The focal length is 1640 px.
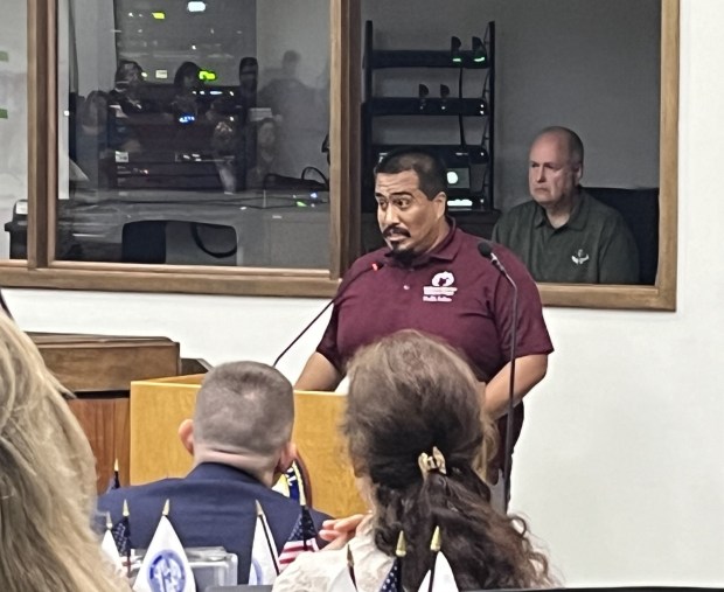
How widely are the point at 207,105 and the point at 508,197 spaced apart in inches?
51.8

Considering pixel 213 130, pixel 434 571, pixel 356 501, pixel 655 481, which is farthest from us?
pixel 213 130

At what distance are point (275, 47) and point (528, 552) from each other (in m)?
4.58

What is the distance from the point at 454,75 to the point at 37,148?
6.13ft

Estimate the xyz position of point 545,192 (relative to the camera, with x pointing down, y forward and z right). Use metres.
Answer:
(-0.39, 6.16, 0.69)

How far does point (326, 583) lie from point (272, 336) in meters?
3.92

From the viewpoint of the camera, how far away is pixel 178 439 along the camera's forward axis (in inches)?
165

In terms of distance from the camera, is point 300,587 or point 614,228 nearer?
point 300,587

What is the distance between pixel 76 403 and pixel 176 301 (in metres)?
2.32

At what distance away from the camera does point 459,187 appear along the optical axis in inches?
271

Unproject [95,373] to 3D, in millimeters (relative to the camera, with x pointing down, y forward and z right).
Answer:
(205, 4363, -708)

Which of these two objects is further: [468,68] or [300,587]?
[468,68]

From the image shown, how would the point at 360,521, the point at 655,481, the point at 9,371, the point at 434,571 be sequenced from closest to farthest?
the point at 9,371 < the point at 434,571 < the point at 360,521 < the point at 655,481

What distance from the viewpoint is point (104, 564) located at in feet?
4.70

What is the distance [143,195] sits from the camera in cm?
695

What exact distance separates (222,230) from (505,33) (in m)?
1.74

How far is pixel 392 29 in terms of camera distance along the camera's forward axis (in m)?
7.27

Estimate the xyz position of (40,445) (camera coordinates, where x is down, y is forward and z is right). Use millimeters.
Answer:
(121, 1326, -259)

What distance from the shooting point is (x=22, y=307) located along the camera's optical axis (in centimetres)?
688

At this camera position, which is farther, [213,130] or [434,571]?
[213,130]

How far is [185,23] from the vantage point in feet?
22.7

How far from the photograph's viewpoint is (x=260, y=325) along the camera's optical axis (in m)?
6.42

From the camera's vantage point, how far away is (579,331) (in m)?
5.86
